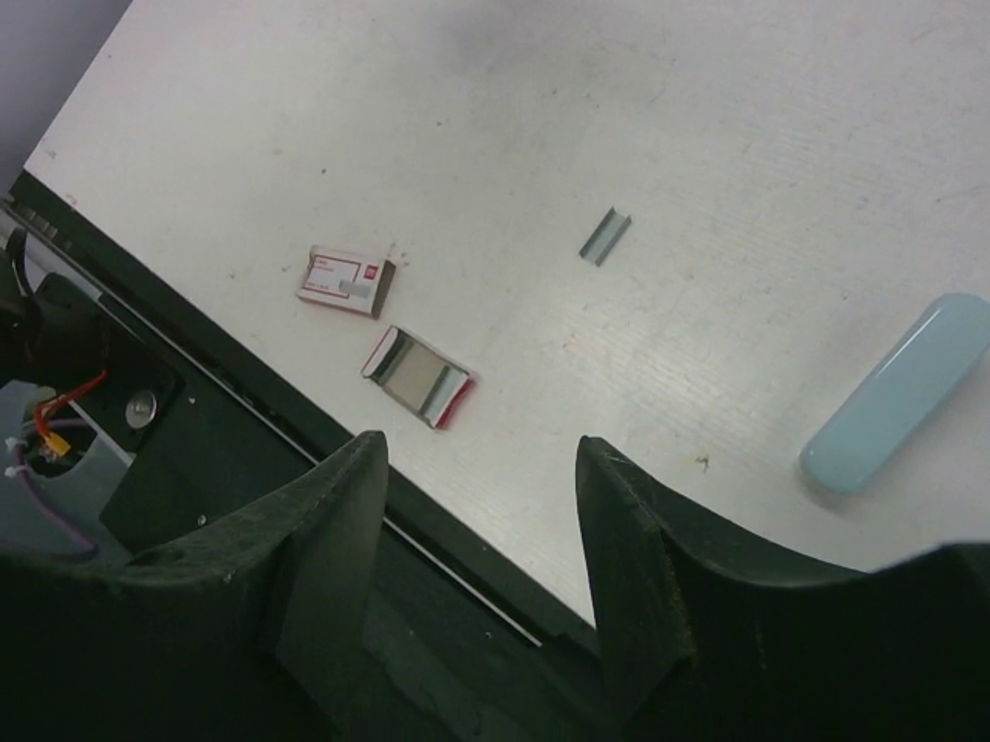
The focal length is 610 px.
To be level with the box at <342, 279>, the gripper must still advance 9.2 inches.
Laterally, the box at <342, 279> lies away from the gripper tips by 3.9 inches left.
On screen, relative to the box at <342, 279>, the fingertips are lower.
